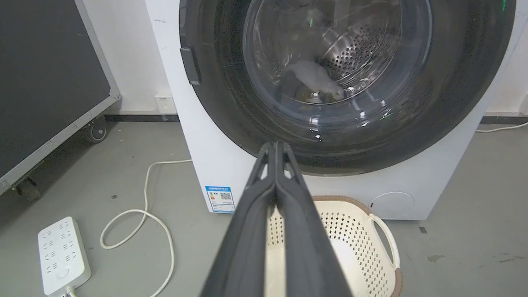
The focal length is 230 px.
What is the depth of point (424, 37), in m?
0.346
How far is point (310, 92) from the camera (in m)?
0.456
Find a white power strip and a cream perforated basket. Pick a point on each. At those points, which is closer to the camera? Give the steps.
White power strip: pixel (64, 262), depth ~ 55.2 cm
Cream perforated basket: pixel (372, 272), depth ~ 48.1 cm
Comparison: 48.1 < 55.2
Closer: cream perforated basket
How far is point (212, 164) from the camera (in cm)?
54.4
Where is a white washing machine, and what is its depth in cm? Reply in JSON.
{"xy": [343, 64], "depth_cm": 42.1}
